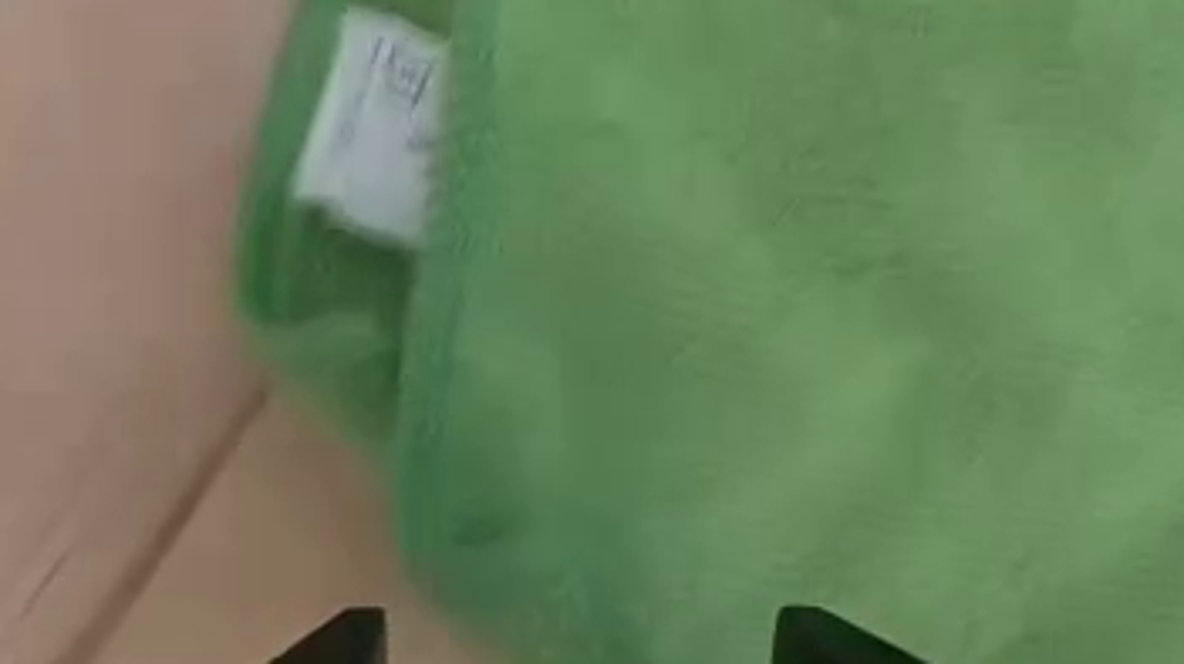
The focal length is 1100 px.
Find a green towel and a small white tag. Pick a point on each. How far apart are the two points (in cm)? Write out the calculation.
Green towel: pixel (979, 305), depth: about 13.3 cm
Small white tag: pixel (379, 112), depth: about 11.9 cm
Offset in the image plane: about 7.4 cm
Depth offset = 13.3 - 11.9 = 1.4 cm
Total distance = sqrt(offset in the image plane^2 + depth offset^2) = sqrt(7.4^2 + 1.4^2) = 7.5 cm
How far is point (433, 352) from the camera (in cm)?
12.3
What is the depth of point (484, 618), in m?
0.132
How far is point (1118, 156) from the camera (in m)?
0.131
